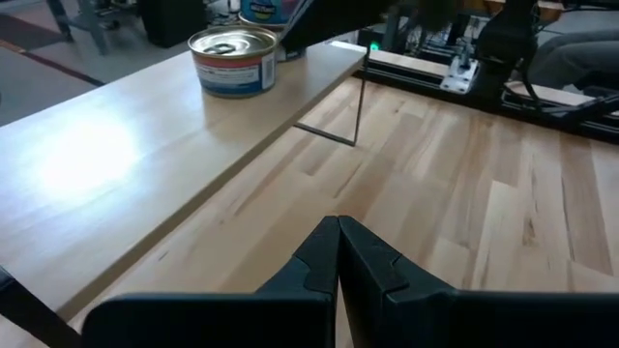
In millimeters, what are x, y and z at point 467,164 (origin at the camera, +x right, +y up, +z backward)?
(238, 18, -474)

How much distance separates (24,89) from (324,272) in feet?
10.365

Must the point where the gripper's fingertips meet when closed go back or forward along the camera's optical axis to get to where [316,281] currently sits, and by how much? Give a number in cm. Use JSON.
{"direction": "back", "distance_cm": 4.8}

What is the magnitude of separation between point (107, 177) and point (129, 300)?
0.221 meters

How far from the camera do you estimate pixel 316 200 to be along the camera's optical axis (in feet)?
1.354

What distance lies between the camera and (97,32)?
2768mm

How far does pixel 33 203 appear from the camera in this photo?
198 mm

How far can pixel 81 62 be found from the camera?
2667 mm

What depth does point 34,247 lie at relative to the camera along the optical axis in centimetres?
17.4

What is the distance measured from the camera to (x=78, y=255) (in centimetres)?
17.1

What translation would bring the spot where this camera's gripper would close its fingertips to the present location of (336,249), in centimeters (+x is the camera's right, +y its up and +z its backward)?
(-0.4, 0.1, 3.3)

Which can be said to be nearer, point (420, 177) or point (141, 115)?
point (141, 115)

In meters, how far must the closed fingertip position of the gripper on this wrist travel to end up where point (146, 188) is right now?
0.159

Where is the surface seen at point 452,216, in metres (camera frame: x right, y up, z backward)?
(0.179, -0.050, -0.396)

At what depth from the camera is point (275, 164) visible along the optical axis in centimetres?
46.6

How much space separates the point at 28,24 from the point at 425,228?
464.3 cm

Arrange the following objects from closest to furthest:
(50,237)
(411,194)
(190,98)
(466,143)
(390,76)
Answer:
(50,237) → (190,98) → (411,194) → (466,143) → (390,76)

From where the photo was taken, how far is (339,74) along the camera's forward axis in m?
0.352

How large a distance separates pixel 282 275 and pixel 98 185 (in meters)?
0.204

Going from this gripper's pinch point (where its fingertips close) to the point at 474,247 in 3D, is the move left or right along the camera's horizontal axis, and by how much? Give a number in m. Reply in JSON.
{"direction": "right", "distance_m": 0.179}

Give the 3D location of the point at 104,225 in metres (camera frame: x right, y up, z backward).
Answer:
(-0.124, -0.030, -0.187)

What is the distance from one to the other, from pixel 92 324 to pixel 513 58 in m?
0.634

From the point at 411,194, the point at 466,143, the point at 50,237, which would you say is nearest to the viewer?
the point at 50,237

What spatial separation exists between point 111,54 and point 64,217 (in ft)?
10.832

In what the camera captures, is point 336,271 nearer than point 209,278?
Yes

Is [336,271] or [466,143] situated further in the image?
[466,143]

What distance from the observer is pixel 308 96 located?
1.024 ft
